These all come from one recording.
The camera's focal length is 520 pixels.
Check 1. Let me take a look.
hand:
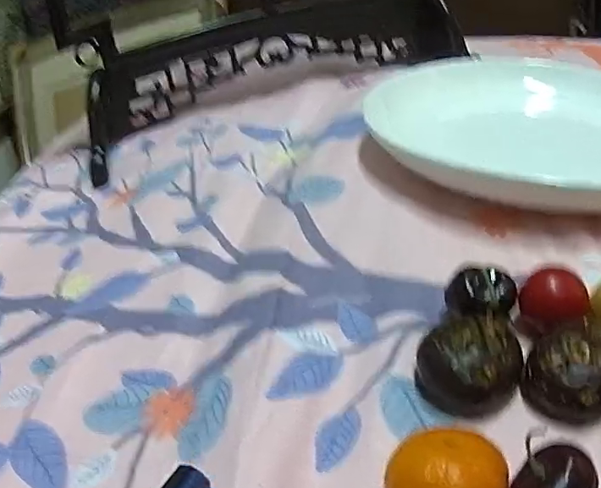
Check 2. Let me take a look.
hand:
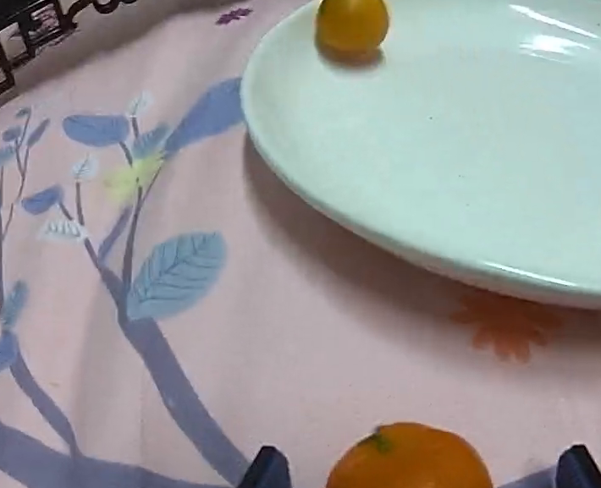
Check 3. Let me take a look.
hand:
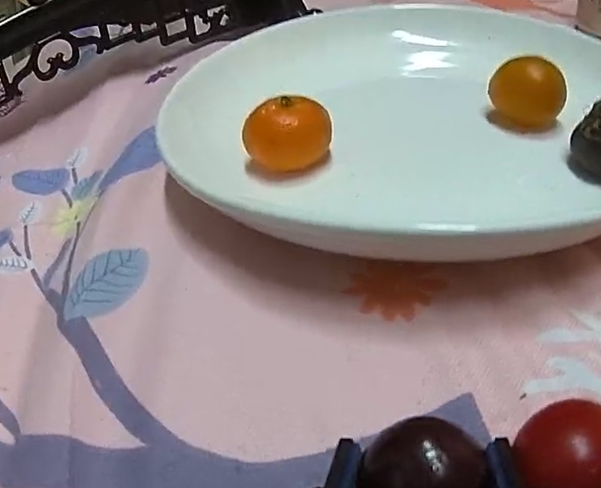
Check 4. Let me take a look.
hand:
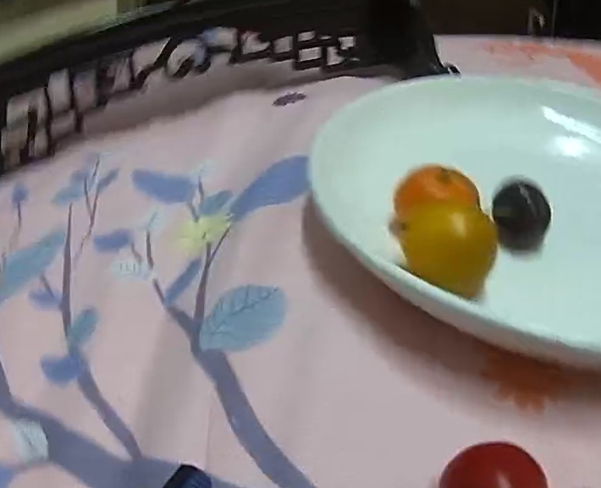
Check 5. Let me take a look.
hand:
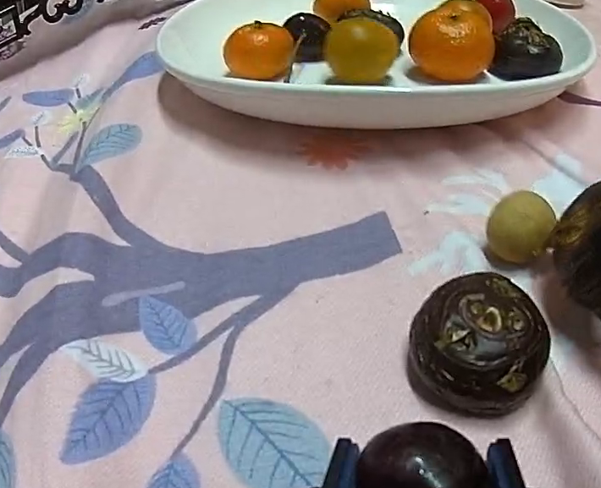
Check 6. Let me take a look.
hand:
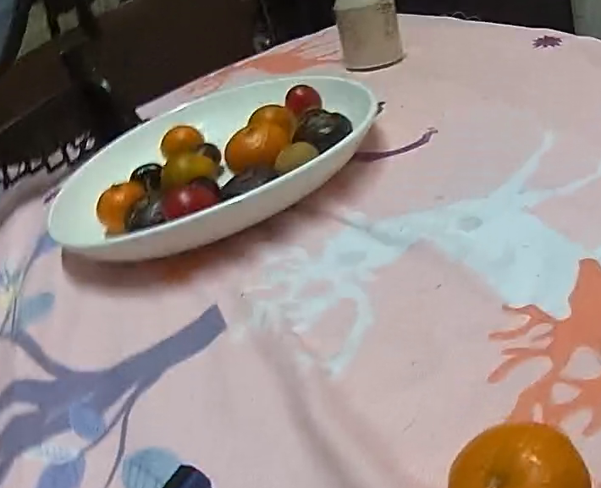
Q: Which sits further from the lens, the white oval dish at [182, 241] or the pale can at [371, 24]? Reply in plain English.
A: That's the pale can.
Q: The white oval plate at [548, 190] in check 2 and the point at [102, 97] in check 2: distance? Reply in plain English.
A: roughly 9.9 in
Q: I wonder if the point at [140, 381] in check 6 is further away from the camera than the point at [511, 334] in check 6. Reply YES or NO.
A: YES.
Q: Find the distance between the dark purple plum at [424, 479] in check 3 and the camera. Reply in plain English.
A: Close to 3.8 in.
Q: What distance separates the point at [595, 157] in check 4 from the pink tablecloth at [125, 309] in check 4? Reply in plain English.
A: I get 11.3 in.
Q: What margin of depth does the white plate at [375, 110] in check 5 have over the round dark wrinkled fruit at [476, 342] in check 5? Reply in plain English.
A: The white plate at [375, 110] in check 5 is farther by 3.1 in.
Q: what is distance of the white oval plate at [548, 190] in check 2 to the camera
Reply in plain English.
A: 7.2 in, roughly.
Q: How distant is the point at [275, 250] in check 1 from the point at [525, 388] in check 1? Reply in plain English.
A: Around 6.0 in.
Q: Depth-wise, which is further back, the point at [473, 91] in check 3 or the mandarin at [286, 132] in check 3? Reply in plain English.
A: The point at [473, 91] in check 3, by depth.
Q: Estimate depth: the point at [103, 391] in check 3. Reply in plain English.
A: Close to 6.3 in.
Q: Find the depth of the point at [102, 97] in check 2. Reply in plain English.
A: I'd say 11.4 in.
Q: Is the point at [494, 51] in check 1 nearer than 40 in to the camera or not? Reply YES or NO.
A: YES.
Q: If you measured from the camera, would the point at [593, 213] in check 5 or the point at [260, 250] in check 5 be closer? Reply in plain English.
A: The point at [593, 213] in check 5 is closer.
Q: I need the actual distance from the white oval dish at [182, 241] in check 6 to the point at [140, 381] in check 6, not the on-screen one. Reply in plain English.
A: About 3.3 in apart.
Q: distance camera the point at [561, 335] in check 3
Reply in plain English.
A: Looks like 5.9 in.
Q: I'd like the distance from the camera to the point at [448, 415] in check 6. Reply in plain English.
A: Looks like 6.8 in.
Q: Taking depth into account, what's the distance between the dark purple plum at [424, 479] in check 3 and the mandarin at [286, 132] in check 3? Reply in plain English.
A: That's roughly 6.1 in.
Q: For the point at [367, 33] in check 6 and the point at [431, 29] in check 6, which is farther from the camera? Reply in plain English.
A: The point at [431, 29] in check 6 is further away.
